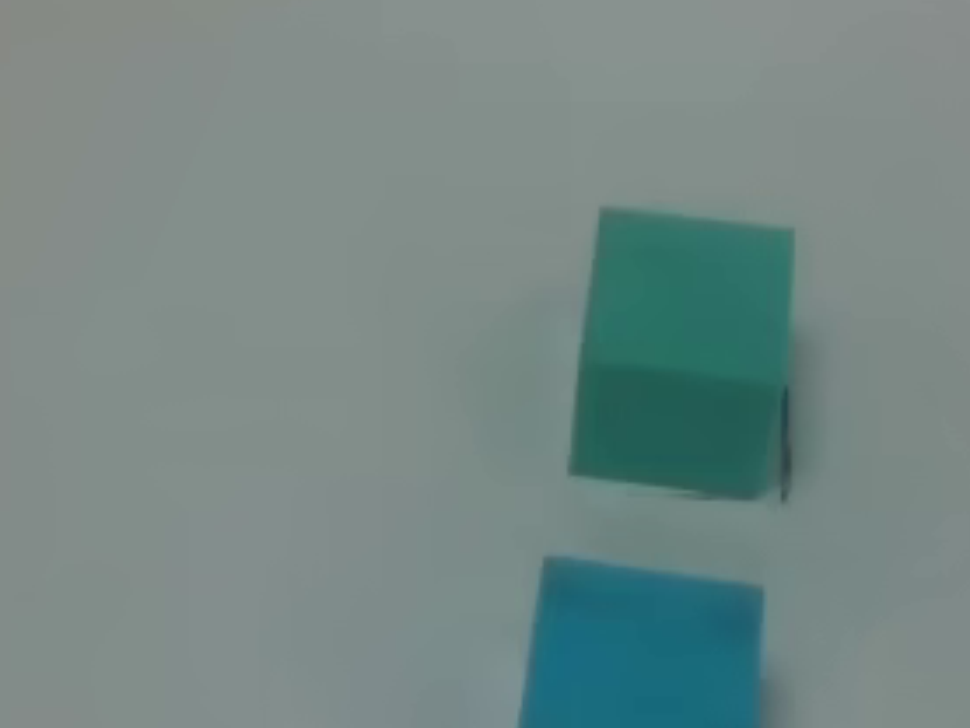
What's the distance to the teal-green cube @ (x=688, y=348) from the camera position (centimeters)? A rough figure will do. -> It's roughly 40 centimeters from the lens.
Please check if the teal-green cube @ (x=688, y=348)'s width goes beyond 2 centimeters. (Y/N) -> Y.
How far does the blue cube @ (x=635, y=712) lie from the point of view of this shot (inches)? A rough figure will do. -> Roughly 14 inches from the viewpoint.
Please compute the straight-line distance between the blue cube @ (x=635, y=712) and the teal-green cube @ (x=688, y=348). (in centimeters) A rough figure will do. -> Best guess: 8 centimeters.
